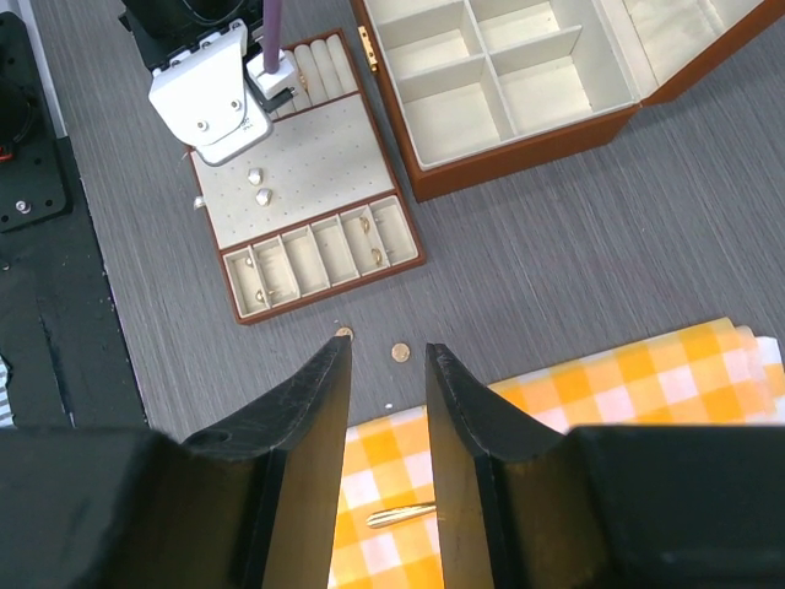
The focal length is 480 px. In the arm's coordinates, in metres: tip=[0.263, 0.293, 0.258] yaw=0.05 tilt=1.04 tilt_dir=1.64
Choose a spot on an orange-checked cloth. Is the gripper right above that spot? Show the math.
Orange-checked cloth: at (713, 373)
Going straight down, the gripper lands at: (396, 366)
Error right in the image: about 0.245 m
Error up in the image: about -0.003 m
Image right, in the arm's axes = (cos(yaw), sin(yaw)) = (cos(0.05), sin(0.05)) = (0.999, 0.050)
Image up, in the arm's axes = (-sin(yaw), cos(yaw)) = (-0.050, 0.999)
Move = error right * image right + error up * image up = 0.245 * (0.999, 0.050) + (-0.003) * (-0.050, 0.999) = (0.245, 0.009) m
New position = tip + move = (0.263, 0.293) + (0.245, 0.009) = (0.508, 0.302) m
Length of the move = sqrt(0.245^2 + 0.009^2) = 0.245 m
Lined up (within 0.02 m)? 0.245 >= 0.02, so no
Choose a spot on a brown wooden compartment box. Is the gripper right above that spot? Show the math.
Brown wooden compartment box: at (334, 232)
Going straight down, the gripper lands at: (396, 366)
Error right in the image: about -0.053 m
Error up in the image: about 0.107 m
Image right, in the arm's axes = (cos(yaw), sin(yaw)) = (cos(0.05), sin(0.05)) = (0.999, 0.050)
Image up, in the arm's axes = (-sin(yaw), cos(yaw)) = (-0.050, 0.999)
Move = error right * image right + error up * image up = -0.053 * (0.999, 0.050) + 0.107 * (-0.050, 0.999) = (-0.058, 0.104) m
New position = tip + move = (0.263, 0.293) + (-0.058, 0.104) = (0.205, 0.397) m
Length of the move = sqrt((-0.058)^2 + 0.104^2) = 0.119 m
Lined up (within 0.02 m)? 0.119 >= 0.02, so no
